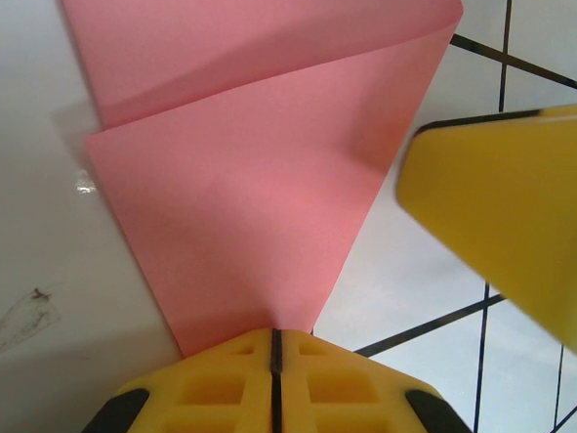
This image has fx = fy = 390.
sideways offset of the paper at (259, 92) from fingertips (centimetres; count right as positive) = -0.4
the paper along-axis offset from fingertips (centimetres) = 2.1
